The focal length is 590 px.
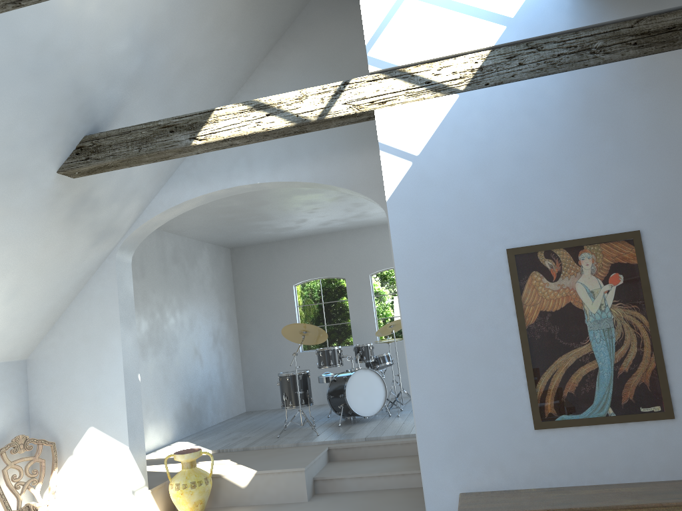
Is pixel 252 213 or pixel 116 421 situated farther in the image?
pixel 252 213

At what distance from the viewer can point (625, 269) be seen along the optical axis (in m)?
3.34

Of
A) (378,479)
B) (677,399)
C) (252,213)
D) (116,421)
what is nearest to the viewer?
(677,399)

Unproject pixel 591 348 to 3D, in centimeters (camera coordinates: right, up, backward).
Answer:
(142, -53, -334)

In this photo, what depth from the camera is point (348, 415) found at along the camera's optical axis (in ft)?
25.9

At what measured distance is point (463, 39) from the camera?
3679 millimetres

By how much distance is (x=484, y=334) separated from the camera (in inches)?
137

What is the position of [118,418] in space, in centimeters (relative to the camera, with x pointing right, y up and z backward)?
(-201, -148, -535)

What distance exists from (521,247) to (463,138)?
0.76m

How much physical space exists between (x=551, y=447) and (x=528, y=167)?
162 centimetres

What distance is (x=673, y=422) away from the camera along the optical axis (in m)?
3.22

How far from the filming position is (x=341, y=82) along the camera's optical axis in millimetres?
3847

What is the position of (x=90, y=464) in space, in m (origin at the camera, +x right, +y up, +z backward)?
(-2.28, -1.90, -5.37)

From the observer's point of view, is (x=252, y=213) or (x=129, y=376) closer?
(x=129, y=376)

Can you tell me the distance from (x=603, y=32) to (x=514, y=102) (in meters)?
0.65

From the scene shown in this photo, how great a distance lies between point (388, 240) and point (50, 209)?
21.2ft

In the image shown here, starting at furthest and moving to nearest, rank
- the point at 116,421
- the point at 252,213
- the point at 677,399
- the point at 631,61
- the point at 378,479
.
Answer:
the point at 252,213 > the point at 378,479 > the point at 116,421 > the point at 631,61 > the point at 677,399

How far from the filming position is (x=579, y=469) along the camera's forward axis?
10.8 ft

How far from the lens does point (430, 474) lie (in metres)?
3.47

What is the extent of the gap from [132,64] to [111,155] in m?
0.65

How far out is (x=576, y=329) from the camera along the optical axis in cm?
337

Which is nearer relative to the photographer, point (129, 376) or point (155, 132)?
point (155, 132)

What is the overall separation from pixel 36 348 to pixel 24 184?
2.14m
